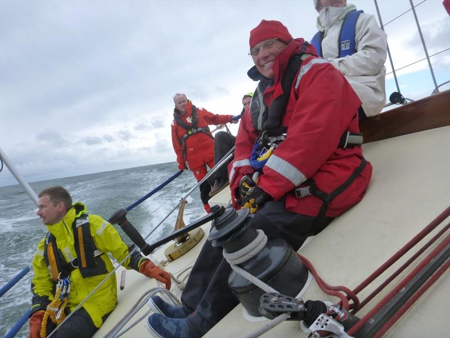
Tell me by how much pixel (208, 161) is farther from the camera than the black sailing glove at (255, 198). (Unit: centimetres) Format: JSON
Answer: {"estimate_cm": 350}
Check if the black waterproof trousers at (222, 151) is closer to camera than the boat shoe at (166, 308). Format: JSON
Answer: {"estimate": false}
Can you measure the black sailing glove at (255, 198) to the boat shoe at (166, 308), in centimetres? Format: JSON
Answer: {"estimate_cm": 61}
